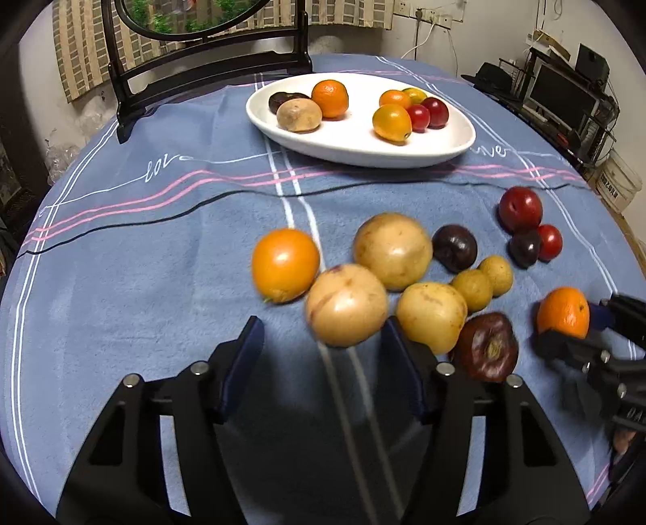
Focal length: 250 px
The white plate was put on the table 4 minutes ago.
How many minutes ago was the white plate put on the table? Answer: The white plate was put on the table 4 minutes ago.
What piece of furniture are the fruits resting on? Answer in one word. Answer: Table
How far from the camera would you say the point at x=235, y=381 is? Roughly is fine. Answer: About 3 inches.
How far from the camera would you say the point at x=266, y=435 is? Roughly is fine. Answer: Roughly 4 inches from the viewpoint.
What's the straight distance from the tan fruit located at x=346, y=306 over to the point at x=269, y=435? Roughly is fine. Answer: Looks like 3 inches.
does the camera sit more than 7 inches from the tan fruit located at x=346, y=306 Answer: No
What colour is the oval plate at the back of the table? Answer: The oval plate is white.
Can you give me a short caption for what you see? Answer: Black grippers reach towards assorted fruit-like items on a cloth-covered table, with more on a plate behind.
